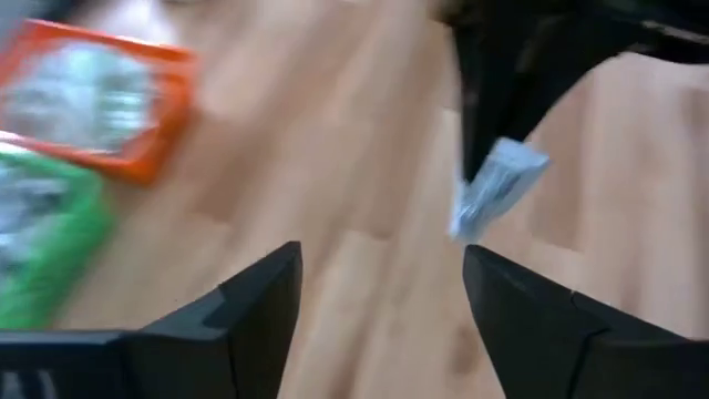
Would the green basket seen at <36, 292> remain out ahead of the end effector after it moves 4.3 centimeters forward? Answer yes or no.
Yes

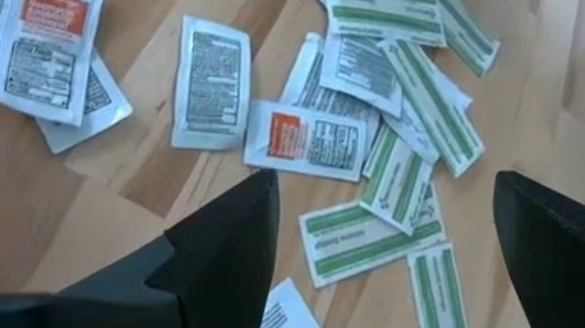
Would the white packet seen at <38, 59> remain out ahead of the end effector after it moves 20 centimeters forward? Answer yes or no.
No

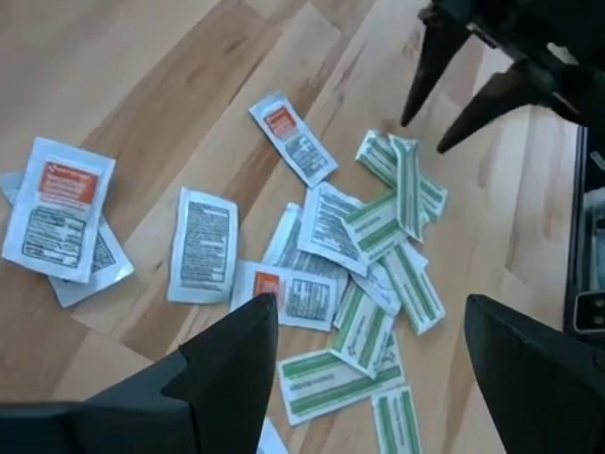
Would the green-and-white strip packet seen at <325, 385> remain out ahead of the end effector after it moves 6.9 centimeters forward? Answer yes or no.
Yes

